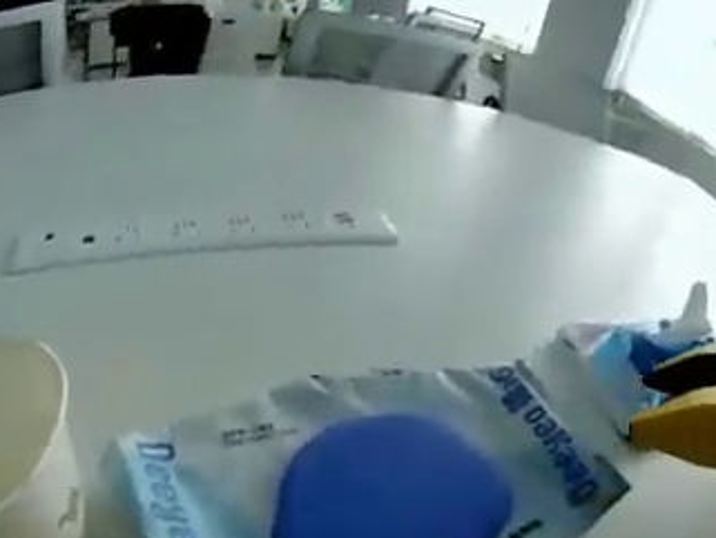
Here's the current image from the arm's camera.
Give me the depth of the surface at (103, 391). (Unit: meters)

0.207 m

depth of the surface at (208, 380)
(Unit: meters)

0.224 m

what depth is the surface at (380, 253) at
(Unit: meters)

0.346 m

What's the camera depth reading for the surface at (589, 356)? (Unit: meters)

0.287 m

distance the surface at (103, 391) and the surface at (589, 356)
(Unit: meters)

0.294 m

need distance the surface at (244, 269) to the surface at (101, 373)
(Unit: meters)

0.118 m

